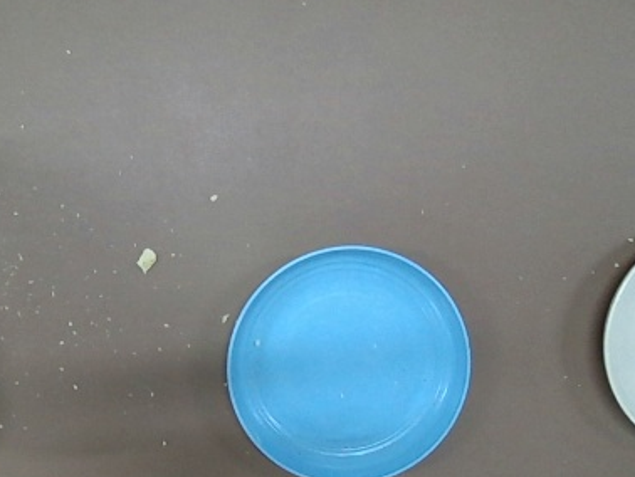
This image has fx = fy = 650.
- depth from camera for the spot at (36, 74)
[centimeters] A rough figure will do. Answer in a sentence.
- It's roughly 51 cm from the lens.
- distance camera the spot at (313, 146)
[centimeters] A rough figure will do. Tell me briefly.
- Close to 54 cm.
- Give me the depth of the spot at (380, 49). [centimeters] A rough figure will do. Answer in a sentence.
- It's roughly 55 cm from the lens.
